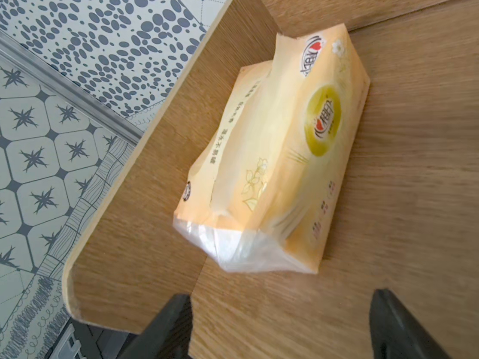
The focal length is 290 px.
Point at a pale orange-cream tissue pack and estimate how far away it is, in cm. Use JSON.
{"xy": [254, 211], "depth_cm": 13.7}
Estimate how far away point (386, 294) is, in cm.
8.9
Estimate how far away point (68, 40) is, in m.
0.555
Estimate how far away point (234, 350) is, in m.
0.156
